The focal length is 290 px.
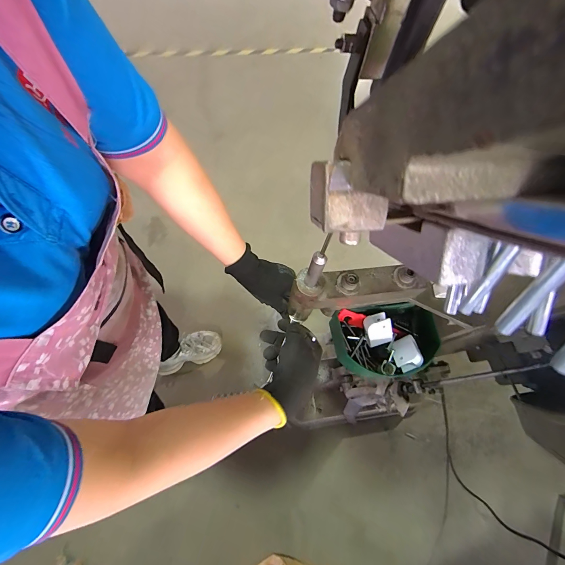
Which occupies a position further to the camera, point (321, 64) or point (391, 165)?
point (321, 64)

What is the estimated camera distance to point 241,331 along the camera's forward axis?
128.6 cm

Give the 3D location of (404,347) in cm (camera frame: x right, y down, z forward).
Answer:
(17.4, 9.3, 42.0)

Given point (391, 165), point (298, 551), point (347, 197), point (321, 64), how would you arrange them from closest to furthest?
point (391, 165) → point (347, 197) → point (298, 551) → point (321, 64)

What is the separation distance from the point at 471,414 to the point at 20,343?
1503mm

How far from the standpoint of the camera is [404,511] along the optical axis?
1067 millimetres

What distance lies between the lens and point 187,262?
145.0 cm

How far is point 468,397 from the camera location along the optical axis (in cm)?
124.7

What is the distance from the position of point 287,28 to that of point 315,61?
0.41 m

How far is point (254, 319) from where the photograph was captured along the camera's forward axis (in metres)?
1.32

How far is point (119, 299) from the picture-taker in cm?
45.9

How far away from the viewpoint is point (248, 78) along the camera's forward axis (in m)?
1.96

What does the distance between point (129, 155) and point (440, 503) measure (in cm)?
142.9

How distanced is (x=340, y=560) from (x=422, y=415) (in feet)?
1.93

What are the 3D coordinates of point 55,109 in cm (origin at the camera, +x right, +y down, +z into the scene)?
(-15.6, -11.9, 20.3)

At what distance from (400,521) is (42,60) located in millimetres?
1433

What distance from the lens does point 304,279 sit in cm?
35.5

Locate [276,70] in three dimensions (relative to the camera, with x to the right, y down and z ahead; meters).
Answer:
(-0.043, -1.458, 2.011)

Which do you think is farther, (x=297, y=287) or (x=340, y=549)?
(x=340, y=549)

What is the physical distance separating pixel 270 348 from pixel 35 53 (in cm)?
37.1

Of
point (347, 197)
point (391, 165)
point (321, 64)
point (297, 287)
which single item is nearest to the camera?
point (391, 165)

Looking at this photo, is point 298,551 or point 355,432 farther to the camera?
point 355,432

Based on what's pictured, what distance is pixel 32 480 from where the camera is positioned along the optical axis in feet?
0.65
